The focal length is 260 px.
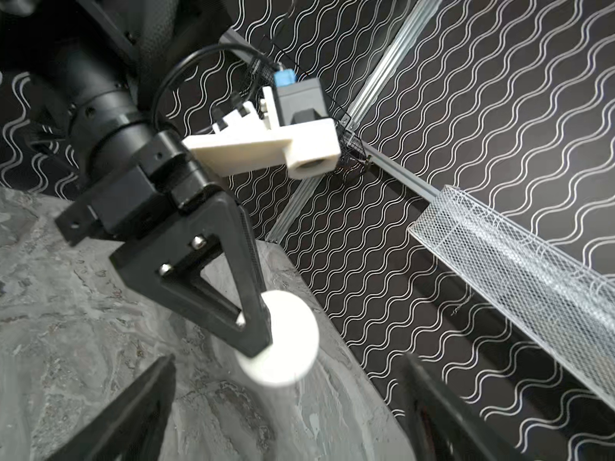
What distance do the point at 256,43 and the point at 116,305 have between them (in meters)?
0.529

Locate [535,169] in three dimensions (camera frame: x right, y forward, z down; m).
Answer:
(0.445, 0.542, -0.113)

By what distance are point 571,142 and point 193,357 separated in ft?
2.470

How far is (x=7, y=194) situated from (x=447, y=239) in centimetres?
74.8

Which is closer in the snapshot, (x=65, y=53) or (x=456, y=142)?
(x=65, y=53)

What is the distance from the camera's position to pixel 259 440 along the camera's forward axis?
35.2 centimetres

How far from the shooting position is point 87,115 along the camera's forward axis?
131 millimetres

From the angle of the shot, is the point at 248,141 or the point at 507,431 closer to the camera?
the point at 248,141

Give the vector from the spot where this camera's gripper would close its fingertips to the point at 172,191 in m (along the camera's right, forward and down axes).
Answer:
(-0.055, 0.021, -0.065)

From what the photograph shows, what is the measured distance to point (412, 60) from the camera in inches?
28.79

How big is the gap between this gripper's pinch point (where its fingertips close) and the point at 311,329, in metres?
0.053

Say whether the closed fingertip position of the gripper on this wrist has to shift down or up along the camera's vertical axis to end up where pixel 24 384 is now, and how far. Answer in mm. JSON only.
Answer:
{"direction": "down", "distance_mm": 98}

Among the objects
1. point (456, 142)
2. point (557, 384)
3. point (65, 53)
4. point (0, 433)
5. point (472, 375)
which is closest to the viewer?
point (65, 53)

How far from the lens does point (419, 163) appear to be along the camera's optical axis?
67.8 cm

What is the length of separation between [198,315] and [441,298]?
59.3cm

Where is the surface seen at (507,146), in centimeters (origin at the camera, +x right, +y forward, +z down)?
(41.9, 57.4, -16.6)

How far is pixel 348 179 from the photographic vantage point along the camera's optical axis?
0.805 meters

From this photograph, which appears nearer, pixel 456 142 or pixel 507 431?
pixel 507 431

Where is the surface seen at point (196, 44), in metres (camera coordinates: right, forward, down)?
(-0.067, 0.147, -0.105)

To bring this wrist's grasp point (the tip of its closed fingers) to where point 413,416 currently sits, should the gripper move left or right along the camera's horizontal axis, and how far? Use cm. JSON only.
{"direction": "right", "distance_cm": 4.4}

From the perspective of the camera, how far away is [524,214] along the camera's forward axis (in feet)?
1.771

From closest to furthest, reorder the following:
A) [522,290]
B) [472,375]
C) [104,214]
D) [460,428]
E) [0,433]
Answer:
[460,428], [104,214], [0,433], [522,290], [472,375]

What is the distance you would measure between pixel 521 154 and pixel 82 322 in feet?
2.653

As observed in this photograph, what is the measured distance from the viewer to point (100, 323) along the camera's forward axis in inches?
12.89

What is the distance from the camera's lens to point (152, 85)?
0.144 metres

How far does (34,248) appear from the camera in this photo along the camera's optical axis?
340 mm

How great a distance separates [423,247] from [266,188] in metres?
0.459
